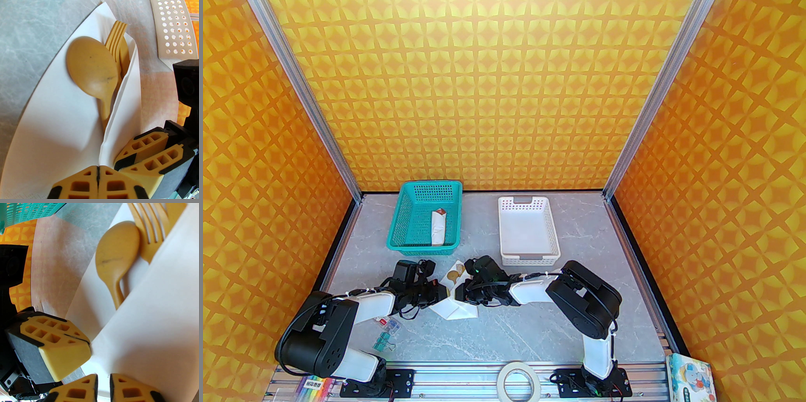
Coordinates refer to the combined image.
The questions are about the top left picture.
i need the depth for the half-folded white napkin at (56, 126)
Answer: 7.7 centimeters
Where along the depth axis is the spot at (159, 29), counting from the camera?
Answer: 20.9 centimeters
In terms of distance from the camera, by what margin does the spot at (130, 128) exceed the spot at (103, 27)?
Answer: 2.7 centimeters
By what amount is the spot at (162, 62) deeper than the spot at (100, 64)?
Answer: 17.5 centimeters
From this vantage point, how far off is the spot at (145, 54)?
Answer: 17.7 centimeters
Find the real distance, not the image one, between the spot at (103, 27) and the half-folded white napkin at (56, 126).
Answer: 8.9 centimeters
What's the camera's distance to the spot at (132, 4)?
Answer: 14.5 centimeters
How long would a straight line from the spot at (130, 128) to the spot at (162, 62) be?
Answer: 20.0 centimeters
